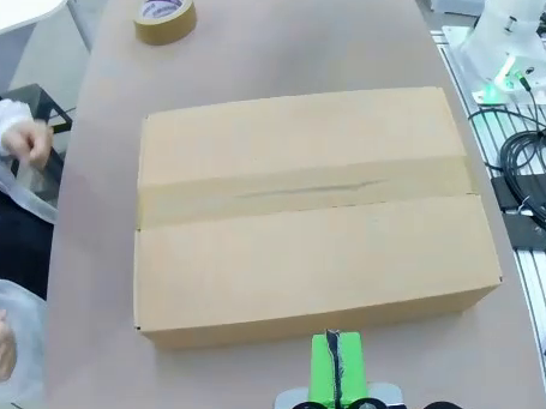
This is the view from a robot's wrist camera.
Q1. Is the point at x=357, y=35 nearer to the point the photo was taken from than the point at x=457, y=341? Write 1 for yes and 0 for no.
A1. 0

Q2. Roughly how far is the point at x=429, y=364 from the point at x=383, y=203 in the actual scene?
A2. 18.9 centimeters

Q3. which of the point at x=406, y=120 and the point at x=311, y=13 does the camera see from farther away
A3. the point at x=311, y=13

